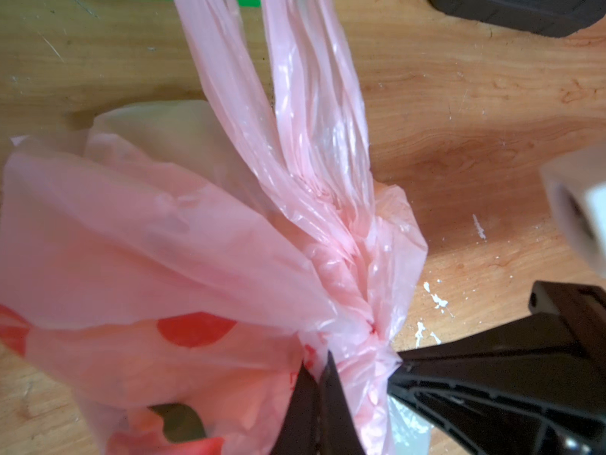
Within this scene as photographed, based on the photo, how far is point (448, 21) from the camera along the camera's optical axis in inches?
10.87

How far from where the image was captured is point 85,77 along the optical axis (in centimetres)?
18.6

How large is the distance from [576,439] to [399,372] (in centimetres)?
6.1

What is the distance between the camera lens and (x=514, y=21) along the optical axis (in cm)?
28.1

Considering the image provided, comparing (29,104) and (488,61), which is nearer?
(29,104)

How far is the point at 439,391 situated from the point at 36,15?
327 mm

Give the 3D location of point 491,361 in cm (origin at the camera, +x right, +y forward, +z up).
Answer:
(8.0, 10.5, -5.3)

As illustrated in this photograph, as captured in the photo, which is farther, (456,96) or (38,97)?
(456,96)

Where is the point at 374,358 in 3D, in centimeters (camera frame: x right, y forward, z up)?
(3.3, 11.5, -5.5)

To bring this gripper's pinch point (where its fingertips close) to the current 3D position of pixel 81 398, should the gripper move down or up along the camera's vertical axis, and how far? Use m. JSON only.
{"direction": "down", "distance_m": 0.050}

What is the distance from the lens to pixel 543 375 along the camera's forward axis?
0.092 m

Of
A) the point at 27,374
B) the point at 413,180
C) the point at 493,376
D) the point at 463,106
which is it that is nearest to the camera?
the point at 493,376

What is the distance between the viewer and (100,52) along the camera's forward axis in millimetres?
189

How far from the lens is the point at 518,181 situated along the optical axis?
0.287 meters

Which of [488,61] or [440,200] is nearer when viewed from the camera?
[440,200]

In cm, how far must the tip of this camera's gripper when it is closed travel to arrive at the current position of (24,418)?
19.6

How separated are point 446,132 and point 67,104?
1.078ft

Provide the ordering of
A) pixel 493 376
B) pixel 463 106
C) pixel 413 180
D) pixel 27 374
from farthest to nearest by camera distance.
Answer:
pixel 463 106, pixel 413 180, pixel 27 374, pixel 493 376

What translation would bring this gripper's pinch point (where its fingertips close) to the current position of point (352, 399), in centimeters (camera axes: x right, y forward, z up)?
(1.7, 1.5, -2.1)

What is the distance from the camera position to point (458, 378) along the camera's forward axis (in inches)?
4.20

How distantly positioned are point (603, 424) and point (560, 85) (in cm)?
42.4

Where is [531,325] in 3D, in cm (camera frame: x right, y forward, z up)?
(10.2, 11.0, -4.1)

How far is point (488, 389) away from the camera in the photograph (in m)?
0.099

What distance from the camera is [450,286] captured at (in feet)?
0.828

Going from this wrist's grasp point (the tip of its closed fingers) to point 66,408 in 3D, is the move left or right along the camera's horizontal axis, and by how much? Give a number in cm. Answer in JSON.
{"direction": "left", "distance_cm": 15.3}

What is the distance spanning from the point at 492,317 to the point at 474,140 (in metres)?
0.181

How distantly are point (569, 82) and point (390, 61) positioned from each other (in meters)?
0.290
